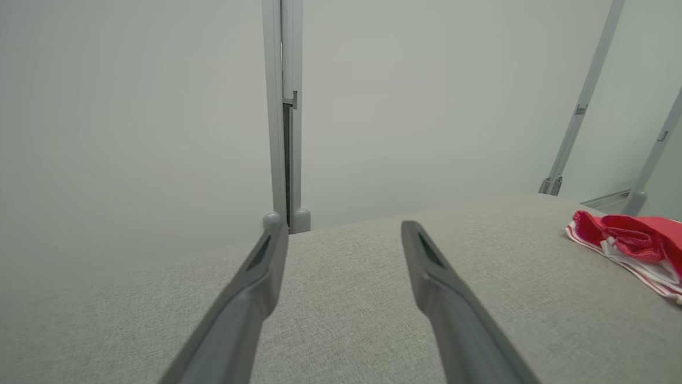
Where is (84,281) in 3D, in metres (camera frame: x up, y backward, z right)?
(-0.086, -0.270, -0.247)

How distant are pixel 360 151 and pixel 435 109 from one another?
227 mm

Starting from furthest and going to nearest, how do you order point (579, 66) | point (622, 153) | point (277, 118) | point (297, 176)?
point (622, 153), point (579, 66), point (297, 176), point (277, 118)

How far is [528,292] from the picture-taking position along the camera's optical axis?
0.845ft

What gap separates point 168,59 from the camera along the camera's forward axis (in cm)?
48.6

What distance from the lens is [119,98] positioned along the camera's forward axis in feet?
1.565

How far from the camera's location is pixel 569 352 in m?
0.198

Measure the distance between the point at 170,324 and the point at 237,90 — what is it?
0.442m

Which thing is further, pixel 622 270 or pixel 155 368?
pixel 622 270

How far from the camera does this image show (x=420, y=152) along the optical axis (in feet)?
2.527

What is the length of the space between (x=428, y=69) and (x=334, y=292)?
1.999 ft

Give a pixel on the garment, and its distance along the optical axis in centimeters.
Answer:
(661, 249), 27.9 centimeters

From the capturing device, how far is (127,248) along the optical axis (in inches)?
22.34

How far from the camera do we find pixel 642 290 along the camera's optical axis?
0.885 ft

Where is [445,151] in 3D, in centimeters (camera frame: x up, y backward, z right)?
(11.4, -80.5, 29.7)

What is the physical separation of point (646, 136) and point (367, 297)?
1.722m

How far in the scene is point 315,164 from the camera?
0.665 m

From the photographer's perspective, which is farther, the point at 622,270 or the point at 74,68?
the point at 74,68
